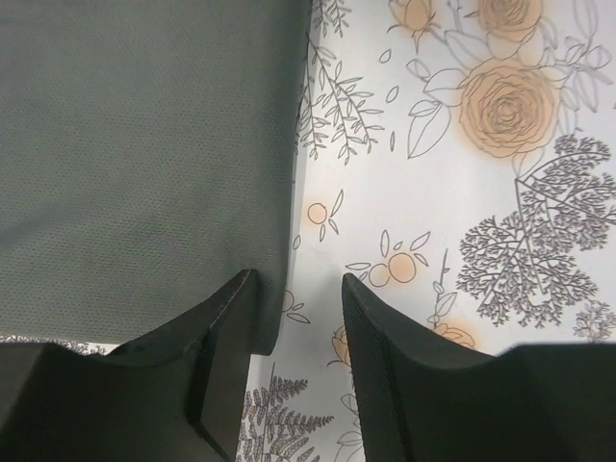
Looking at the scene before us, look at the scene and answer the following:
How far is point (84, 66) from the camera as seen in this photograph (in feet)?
0.49

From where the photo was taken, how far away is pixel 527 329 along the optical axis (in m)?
0.16

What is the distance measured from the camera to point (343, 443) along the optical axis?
0.530 ft

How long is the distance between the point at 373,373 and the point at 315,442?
100 millimetres

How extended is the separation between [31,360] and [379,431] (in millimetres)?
68

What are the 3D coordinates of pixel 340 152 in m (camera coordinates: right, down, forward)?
(0.016, -0.033, 0.154)

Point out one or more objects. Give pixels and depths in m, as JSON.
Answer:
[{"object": "shirt", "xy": [144, 153], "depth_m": 0.150}]

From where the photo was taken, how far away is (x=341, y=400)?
16.0 centimetres

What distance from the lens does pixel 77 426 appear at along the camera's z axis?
38mm

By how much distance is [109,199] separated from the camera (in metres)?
0.15

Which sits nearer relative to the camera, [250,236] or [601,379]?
[601,379]

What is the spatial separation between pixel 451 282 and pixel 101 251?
143 mm

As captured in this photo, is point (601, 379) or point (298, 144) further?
point (298, 144)

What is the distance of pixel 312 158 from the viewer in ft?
0.51

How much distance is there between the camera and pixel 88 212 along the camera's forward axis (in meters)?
0.15

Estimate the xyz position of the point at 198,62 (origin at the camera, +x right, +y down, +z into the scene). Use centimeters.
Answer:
(-4.0, -6.8, 14.9)

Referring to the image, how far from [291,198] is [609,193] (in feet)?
0.43
